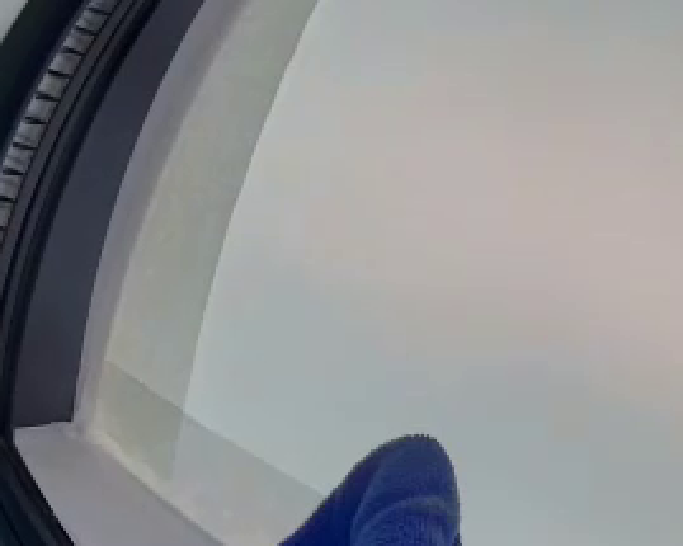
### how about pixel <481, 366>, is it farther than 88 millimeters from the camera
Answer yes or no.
yes

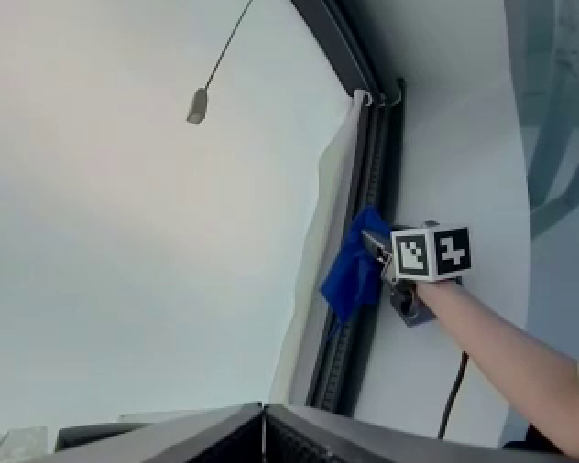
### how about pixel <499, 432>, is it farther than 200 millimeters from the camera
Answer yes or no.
yes

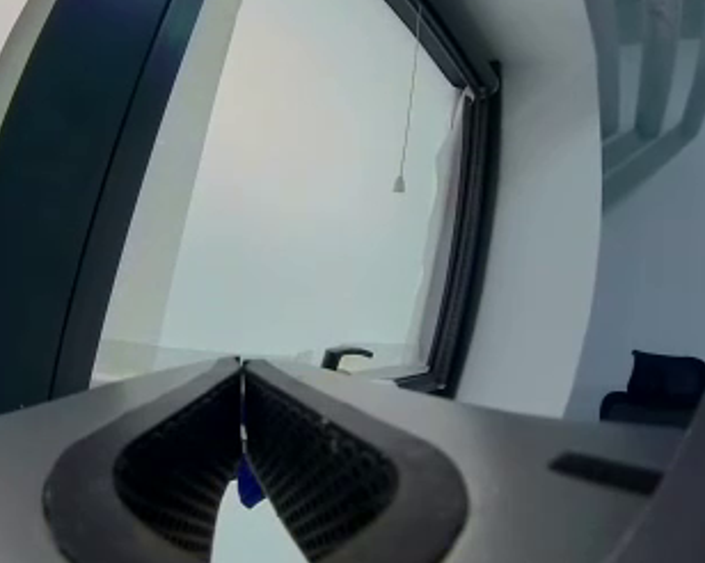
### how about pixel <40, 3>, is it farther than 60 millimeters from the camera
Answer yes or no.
yes

